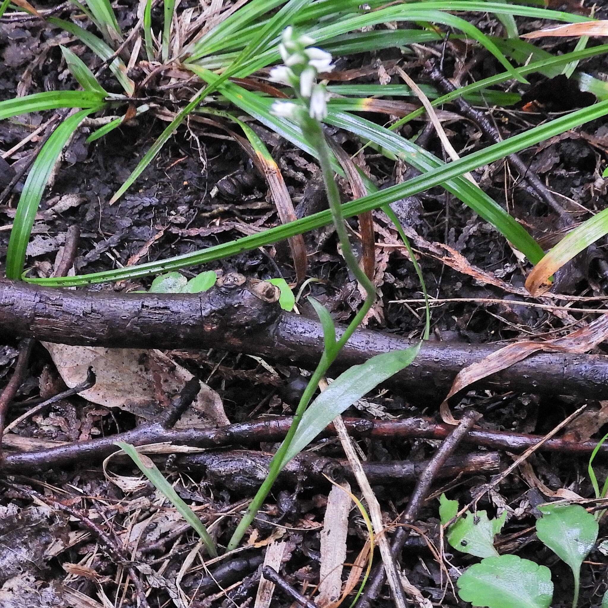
1. the depth at the narrow lance-shaped leaf at [36, 192]? Tell me briefly.
Roughly 21.0 cm from the viewpoint.
2. the depth at the dried brown leaf at [134, 382]? Tell me briefly.
Roughly 20.0 cm from the viewpoint.
3. the depth at the slender green leaf at [452, 185]? Tell me briefly.
Roughly 19.5 cm from the viewpoint.
4. Determine the physical width of the slender green leaf at [452, 185]. Tell me briefly.
Looks like 0.6 cm.
5. Checking: how far is the dried brown leaf at [134, 382] from the slender green leaf at [452, 185]? Tell me briefly.
Approximately 11.0 cm.
6. How wide does the hand have to open to take the narrow lance-shaped leaf at [36, 192]? Tell me briefly.
I'd say 0.6 cm.
